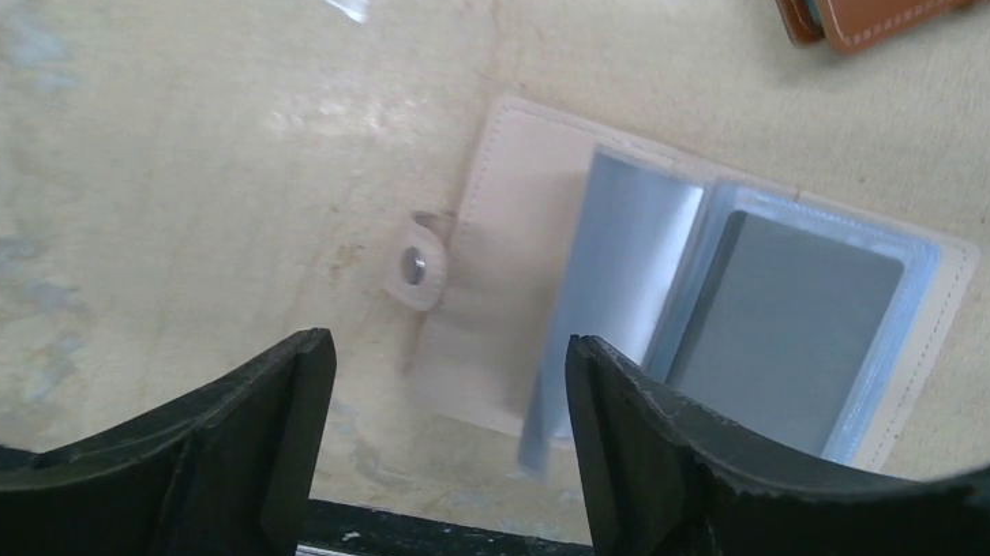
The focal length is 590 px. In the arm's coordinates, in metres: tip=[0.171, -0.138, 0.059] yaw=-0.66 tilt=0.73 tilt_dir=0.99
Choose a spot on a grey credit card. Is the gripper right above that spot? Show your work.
Grey credit card: at (787, 327)
Going straight down, the gripper lands at: (465, 304)
Gap right in the picture ≈ 0.102 m
Gap up in the picture ≈ -0.003 m
Picture right, in the arm's axes = (cos(yaw), sin(yaw)) = (cos(-0.66), sin(-0.66)) = (0.790, -0.613)
Picture up, in the arm's axes = (-sin(yaw), cos(yaw)) = (0.613, 0.790)
Move = gap right × picture right + gap up × picture up = 0.102 × (0.790, -0.613) + (-0.003) × (0.613, 0.790) = (0.079, -0.065) m
New position = tip + move = (0.171, -0.138) + (0.079, -0.065) = (0.250, -0.203) m
Distance to move = √(0.079² + (-0.065)²) = 0.102 m
Lined up (within 0.02 m)? 0.102 ≥ 0.02, so no
